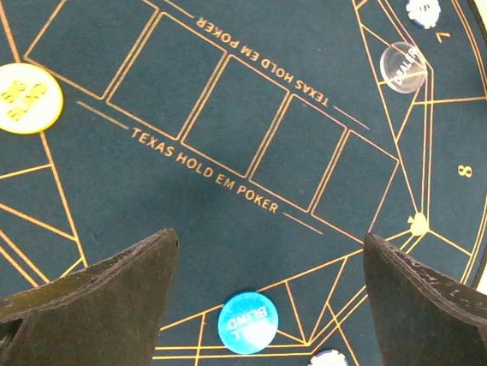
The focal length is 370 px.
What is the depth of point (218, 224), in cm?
30.5
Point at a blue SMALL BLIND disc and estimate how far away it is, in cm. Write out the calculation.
Pixel: (248, 320)
Edge pixels: (248, 292), (248, 354)
Apparent size = 354 - 292 = 62 px
Actual size ~ 5.0 cm
Distance = focal length * actual size / apparent size = 370 * 5.0 / 62 = 29.8 cm
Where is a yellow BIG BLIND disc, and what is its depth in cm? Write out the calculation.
Pixel: (21, 94)
Edge pixels: (20, 63), (20, 133)
Apparent size = 133 - 63 = 70 px
Actual size ~ 5.2 cm
Distance = focal length * actual size / apparent size = 370 * 5.2 / 70 = 27.5 cm
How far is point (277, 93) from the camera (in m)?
0.33
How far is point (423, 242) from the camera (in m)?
0.36
